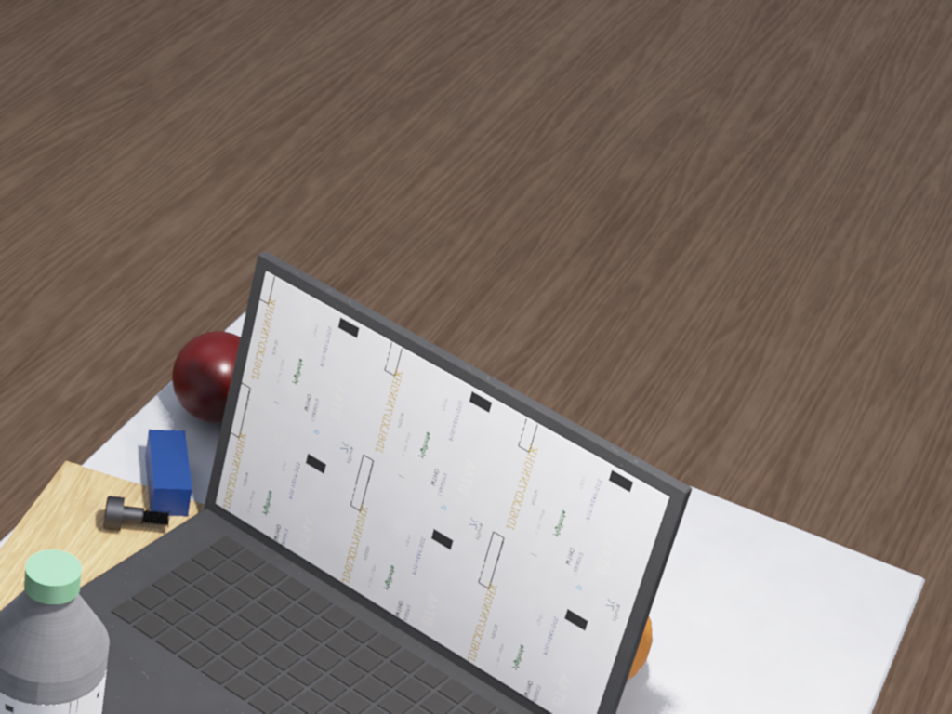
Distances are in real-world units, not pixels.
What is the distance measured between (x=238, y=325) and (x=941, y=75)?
7.949 ft

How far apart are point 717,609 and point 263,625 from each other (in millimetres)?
325

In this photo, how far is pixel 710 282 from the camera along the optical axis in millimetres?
3118

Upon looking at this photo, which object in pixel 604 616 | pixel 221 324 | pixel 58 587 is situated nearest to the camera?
pixel 58 587

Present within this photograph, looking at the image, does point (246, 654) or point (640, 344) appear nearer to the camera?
point (246, 654)

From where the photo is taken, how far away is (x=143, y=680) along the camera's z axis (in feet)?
4.40

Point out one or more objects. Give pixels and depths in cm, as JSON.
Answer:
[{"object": "bolt", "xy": [130, 514], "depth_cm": 146.4}, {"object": "ball", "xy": [205, 374], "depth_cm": 154.9}]

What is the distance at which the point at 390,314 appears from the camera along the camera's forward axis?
2.90 meters

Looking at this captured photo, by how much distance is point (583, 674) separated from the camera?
1347mm

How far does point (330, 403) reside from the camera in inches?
55.06

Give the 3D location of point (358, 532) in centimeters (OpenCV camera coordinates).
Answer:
(-7.6, 11.3, 141.7)

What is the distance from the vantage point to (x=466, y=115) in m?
3.40

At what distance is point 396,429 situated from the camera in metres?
1.37

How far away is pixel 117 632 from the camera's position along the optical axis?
54.00 inches

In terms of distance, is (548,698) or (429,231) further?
(429,231)

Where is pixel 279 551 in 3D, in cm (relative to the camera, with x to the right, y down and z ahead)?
(-13.1, 13.0, 146.2)

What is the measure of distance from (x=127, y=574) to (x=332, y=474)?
148 millimetres

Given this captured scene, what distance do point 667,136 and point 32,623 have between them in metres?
2.41
